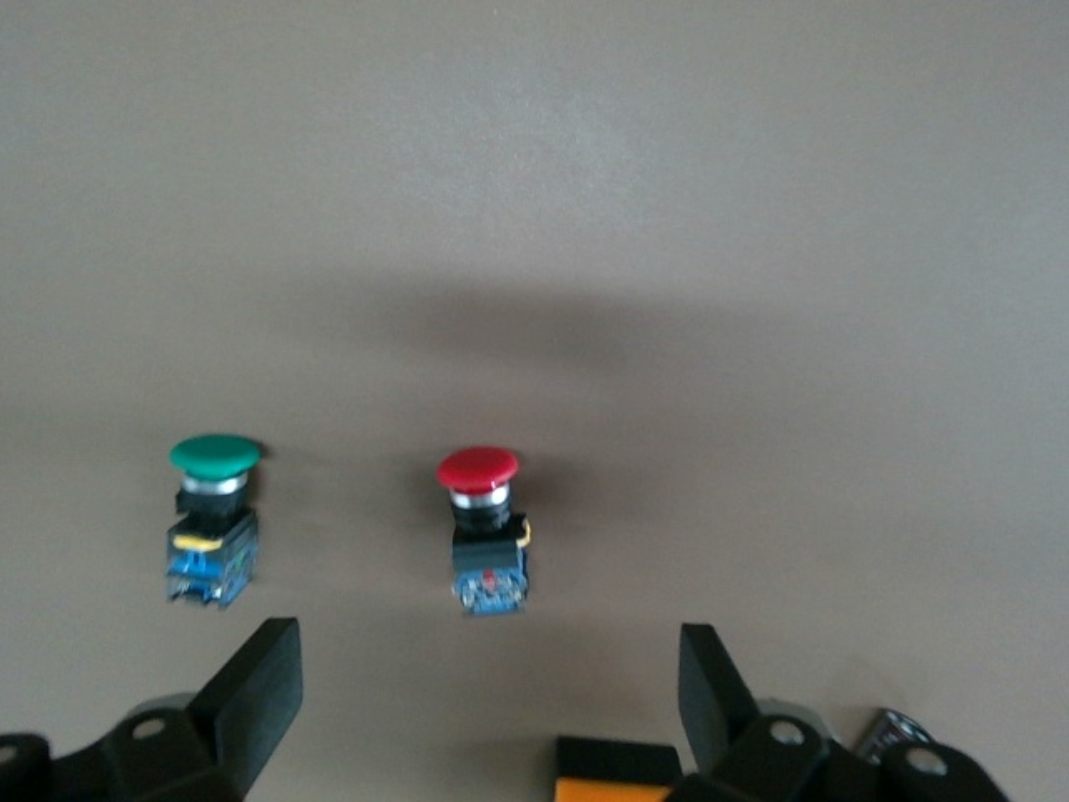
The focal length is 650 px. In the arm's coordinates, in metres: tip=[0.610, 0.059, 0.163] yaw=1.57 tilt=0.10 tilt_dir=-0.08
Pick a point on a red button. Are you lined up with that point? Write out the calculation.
Red button: pixel (480, 468)
Spot straight below the gripper: (515, 461)
Error right in the image ≈ -0.016 m
Error up in the image ≈ -0.001 m
Image right, in the arm's axes = (cos(yaw), sin(yaw)) = (cos(1.57), sin(1.57)) = (0.001, 1.000)
Image up, in the arm's axes = (-sin(yaw), cos(yaw)) = (-1.000, 0.001)
Move = error right * image right + error up * image up = -0.016 * (0.001, 1.000) + (-0.001) * (-1.000, 0.001) = (0.001, -0.016) m
New position = tip + move = (0.610, 0.059) + (0.001, -0.016) = (0.611, 0.043) m
Distance to move = sqrt(0.001^2 + (-0.016)^2) = 0.016 m
Lined up (within 0.02 m)? 0.016 < 0.02, so yes
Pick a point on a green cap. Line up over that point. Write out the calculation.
Green cap: pixel (212, 458)
Spot straight below the gripper: (515, 461)
Error right in the image ≈ -0.138 m
Error up in the image ≈ 0.007 m
Image right, in the arm's axes = (cos(yaw), sin(yaw)) = (cos(1.57), sin(1.57)) = (0.001, 1.000)
Image up, in the arm's axes = (-sin(yaw), cos(yaw)) = (-1.000, 0.001)
Move = error right * image right + error up * image up = -0.138 * (0.001, 1.000) + 0.007 * (-1.000, 0.001) = (-0.007, -0.138) m
New position = tip + move = (0.610, 0.059) + (-0.007, -0.138) = (0.603, -0.079) m
Distance to move = sqrt((-0.007)^2 + (-0.138)^2) = 0.138 m
Lined up to begin with (within 0.02 m)? 0.138 >= 0.02, so no
